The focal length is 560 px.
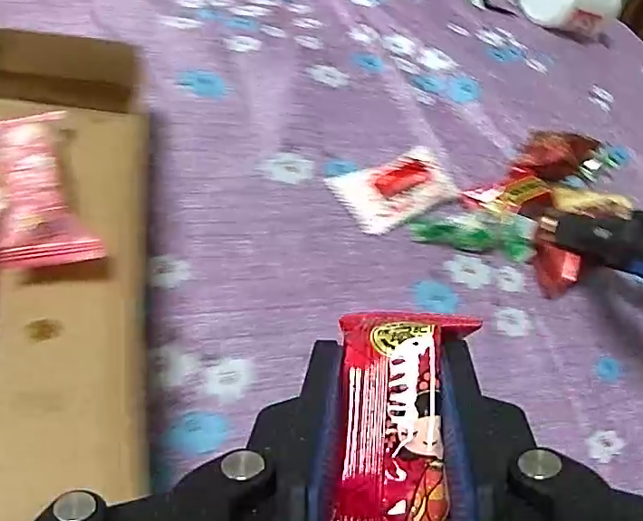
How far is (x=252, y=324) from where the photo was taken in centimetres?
22.6

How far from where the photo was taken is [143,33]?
33.1 centimetres

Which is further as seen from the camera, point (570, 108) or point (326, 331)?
point (570, 108)

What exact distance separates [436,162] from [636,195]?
19.5cm

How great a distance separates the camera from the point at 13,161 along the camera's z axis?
0.210 metres

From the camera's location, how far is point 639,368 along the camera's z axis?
0.271 metres

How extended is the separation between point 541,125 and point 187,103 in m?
0.275

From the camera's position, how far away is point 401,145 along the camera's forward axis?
0.336m

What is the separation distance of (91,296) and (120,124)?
0.108 m

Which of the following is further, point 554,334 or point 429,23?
point 429,23

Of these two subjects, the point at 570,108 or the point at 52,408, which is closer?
the point at 52,408

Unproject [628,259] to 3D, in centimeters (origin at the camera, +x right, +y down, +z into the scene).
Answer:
(14.2, 0.1, 23.1)

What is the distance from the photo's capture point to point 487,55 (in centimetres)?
47.4

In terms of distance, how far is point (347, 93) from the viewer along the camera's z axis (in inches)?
13.92

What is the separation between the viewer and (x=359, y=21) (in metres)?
0.419

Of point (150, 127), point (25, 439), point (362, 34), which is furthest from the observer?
point (362, 34)

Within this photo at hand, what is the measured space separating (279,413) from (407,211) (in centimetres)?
20.9

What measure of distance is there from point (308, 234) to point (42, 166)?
5.02 inches

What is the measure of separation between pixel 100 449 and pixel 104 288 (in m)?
0.066

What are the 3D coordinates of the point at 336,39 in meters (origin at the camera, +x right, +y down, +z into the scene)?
(0.009, -0.164, 0.393)

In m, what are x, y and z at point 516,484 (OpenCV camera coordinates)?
(0.028, 0.035, 0.076)

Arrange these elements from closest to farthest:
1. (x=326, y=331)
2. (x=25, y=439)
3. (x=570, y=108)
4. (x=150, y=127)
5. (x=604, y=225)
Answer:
(x=25, y=439)
(x=326, y=331)
(x=604, y=225)
(x=150, y=127)
(x=570, y=108)

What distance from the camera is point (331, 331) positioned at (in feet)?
0.773
